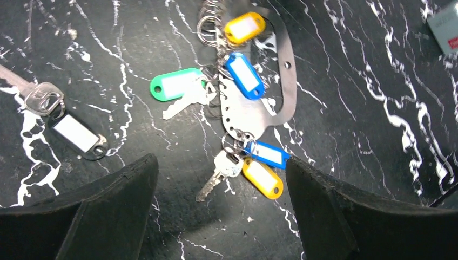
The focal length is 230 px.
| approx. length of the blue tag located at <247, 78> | 2 inches |
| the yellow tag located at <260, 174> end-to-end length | 2 inches |
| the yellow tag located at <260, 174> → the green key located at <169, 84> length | 4 inches |
